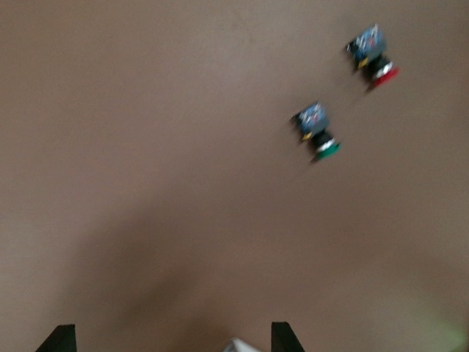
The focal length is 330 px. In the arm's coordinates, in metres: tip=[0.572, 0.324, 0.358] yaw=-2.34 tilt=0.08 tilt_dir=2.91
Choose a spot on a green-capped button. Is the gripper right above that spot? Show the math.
Green-capped button: at (316, 132)
Where the gripper would land: (177, 203)
Offset right in the picture ≈ 0.205 m
Offset up in the picture ≈ 0.107 m
Picture right, in the arm's axes = (cos(yaw), sin(yaw)) = (cos(-2.34), sin(-2.34)) = (-0.696, -0.718)
Picture up, in the arm's axes = (-sin(yaw), cos(yaw)) = (0.718, -0.696)
Move = offset right · picture right + offset up · picture up = 0.205 · (-0.696, -0.718) + 0.107 · (0.718, -0.696) = (-0.066, -0.222) m
New position = tip + move = (0.572, 0.324) + (-0.066, -0.222) = (0.506, 0.102) m
Length of the move = √((-0.066)² + (-0.222)²) = 0.232 m
Lined up (within 0.02 m)? 0.232 ≥ 0.02, so no
